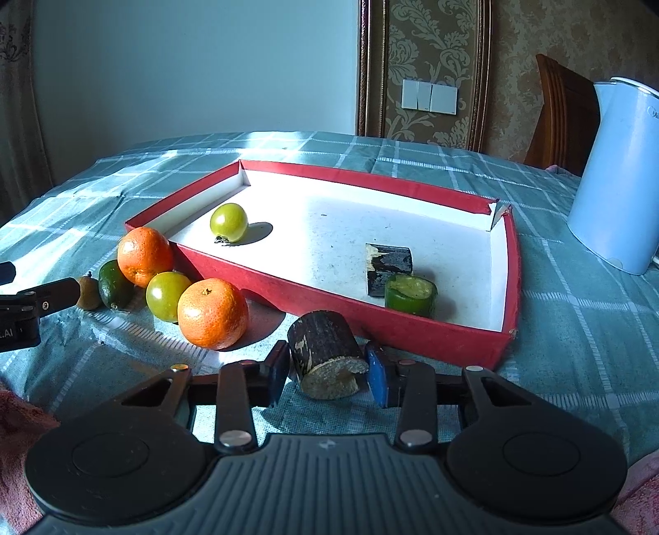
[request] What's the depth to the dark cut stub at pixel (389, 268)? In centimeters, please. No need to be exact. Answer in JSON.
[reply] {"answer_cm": 19}
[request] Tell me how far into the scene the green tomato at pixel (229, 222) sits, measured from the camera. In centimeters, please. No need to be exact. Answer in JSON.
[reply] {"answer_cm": 25}
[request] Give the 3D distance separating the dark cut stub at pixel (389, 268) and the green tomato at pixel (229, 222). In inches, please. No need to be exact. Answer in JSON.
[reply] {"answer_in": 6}
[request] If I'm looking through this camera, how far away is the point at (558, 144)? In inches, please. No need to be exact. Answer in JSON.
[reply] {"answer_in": 29}
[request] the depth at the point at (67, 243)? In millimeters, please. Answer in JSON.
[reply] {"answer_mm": 280}
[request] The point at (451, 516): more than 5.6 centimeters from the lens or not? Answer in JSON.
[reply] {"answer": false}
